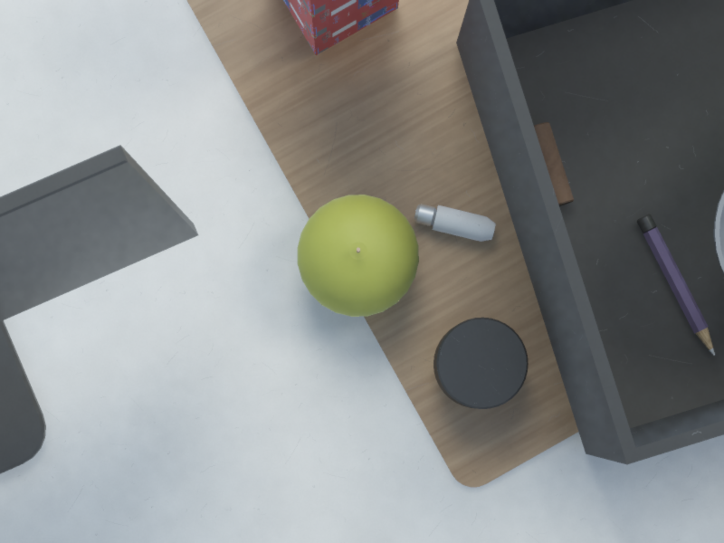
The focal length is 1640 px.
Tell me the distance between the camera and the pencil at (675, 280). 112.5cm
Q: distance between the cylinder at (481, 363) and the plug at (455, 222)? 10.2cm
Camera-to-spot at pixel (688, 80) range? 114.6cm
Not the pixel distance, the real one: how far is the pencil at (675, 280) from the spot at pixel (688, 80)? 14.1cm
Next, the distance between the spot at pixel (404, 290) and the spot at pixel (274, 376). 11.8cm
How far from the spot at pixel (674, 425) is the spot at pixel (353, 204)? 25.1cm
